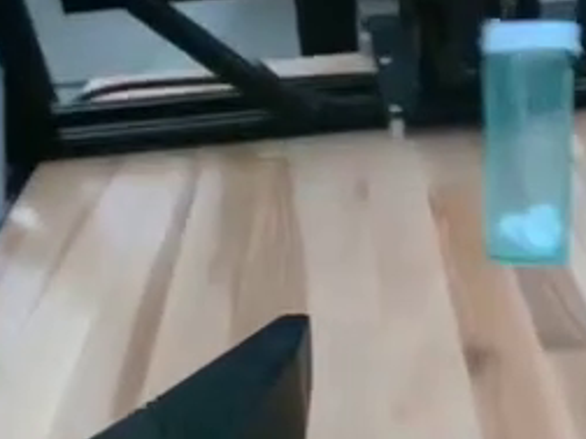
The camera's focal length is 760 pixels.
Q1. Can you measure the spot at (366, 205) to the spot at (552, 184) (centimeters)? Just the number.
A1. 36.4

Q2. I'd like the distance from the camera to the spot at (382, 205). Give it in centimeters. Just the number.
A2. 54.8

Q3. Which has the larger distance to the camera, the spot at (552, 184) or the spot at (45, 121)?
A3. spot at (45, 121)

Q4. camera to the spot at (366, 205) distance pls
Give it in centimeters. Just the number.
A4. 55.1

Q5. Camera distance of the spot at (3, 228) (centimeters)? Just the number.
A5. 59.4

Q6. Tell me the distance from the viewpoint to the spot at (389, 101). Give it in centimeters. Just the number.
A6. 63.0

